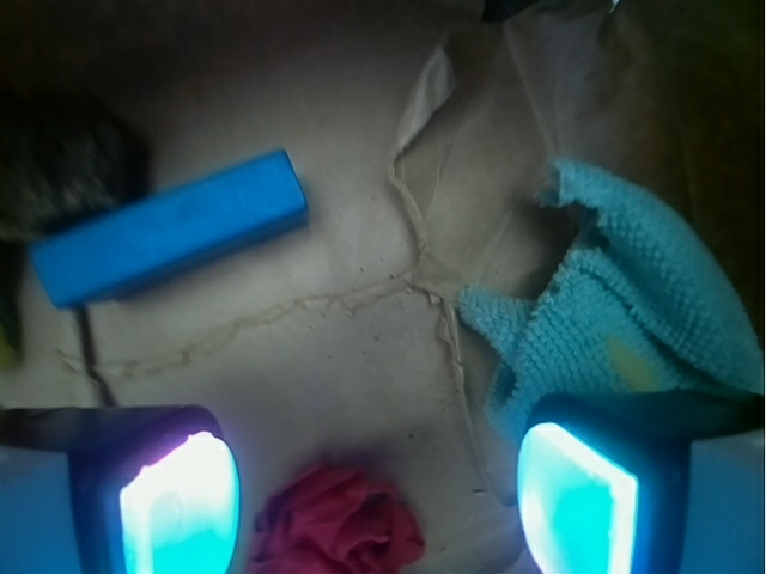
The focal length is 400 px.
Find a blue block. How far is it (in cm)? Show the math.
Position in the image: (132, 248)
Opposite edges: (43, 283), (298, 181)
Size in the image = √((298 − 43)² + (283 − 181)²) = 275 px
Actual size ≈ 5.9 cm
Distance = focal length × actual size ÷ size in the image = 400 × 5.9 ÷ 275 = 8.6 cm
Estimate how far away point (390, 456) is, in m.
0.123
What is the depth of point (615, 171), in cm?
11.0
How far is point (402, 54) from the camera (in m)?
0.113
